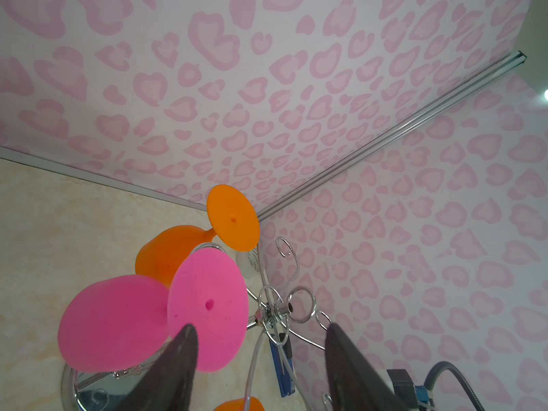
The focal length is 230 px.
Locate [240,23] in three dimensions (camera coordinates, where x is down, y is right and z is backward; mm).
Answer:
(-280, -57, -376)

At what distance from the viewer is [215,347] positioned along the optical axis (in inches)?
6.00

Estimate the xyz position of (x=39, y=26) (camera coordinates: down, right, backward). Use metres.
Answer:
(-0.219, -0.305, -0.279)

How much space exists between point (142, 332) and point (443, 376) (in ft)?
2.63

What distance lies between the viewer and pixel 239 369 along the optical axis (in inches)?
22.73

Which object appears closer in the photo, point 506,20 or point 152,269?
point 152,269

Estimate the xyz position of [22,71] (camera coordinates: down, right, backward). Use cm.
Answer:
(-18.1, -36.4, -30.7)

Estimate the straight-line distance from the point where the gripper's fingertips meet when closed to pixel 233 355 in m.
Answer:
0.09

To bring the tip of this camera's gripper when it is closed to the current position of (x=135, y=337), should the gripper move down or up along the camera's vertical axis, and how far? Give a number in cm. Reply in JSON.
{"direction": "down", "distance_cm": 5.4}

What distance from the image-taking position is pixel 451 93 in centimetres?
73.3

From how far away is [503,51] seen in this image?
0.67 m

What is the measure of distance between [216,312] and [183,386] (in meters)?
0.09

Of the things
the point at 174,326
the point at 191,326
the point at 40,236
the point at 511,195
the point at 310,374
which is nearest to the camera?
the point at 191,326

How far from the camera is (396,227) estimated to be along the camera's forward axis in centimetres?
77.1

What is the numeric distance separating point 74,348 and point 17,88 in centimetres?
37.7

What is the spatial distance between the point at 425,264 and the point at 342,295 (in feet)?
0.88

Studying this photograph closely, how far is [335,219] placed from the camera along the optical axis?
86.7cm

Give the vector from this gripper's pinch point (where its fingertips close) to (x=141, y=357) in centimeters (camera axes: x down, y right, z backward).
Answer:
(7.3, -10.9, -9.9)

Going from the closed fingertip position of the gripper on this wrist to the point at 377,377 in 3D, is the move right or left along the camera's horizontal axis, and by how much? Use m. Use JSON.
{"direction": "right", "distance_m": 0.036}

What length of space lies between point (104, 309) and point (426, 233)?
812mm

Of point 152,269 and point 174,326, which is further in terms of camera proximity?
point 152,269

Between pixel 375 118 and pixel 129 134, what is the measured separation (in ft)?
2.21

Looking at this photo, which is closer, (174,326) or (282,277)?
(174,326)

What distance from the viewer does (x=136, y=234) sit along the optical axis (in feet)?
1.65

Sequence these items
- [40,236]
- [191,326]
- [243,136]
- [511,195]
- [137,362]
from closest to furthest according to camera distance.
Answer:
[191,326], [137,362], [40,236], [243,136], [511,195]

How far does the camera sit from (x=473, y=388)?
0.62 m

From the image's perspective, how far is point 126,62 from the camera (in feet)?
1.15
